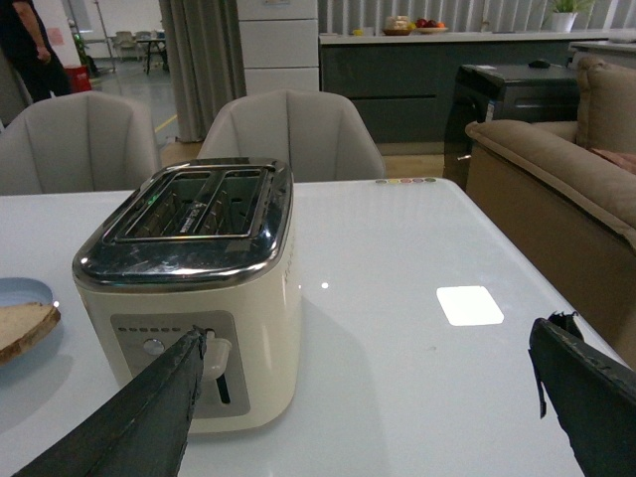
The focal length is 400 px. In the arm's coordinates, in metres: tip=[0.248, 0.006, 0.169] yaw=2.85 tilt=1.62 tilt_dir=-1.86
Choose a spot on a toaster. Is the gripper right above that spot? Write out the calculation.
Toaster: pixel (193, 287)
Spot straight below the gripper: below the picture
Gap right in the picture ≈ -0.092 m
Gap up in the picture ≈ 0.133 m
Picture right, in the arm's axes = (cos(yaw), sin(yaw)) = (cos(2.85), sin(2.85)) = (-0.958, 0.287)
Picture up, in the arm's axes = (-sin(yaw), cos(yaw)) = (-0.287, -0.958)
Move = gap right · picture right + gap up · picture up = -0.092 · (-0.958, 0.287) + 0.133 · (-0.287, -0.958) = (0.050, -0.154) m
New position = tip + move = (0.248, 0.006) + (0.050, -0.154) = (0.298, -0.148) m
Length of the move = √(0.050² + (-0.154)²) = 0.162 m
Lined up (within 0.02 m)? 0.162 ≥ 0.02, so no
